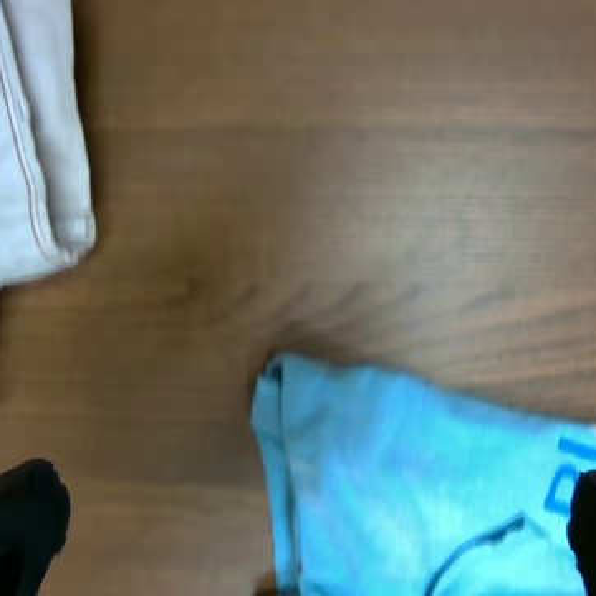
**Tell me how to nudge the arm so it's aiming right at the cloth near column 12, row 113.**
left by 135 mm / up by 42 mm

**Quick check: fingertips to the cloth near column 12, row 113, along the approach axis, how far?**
178 mm

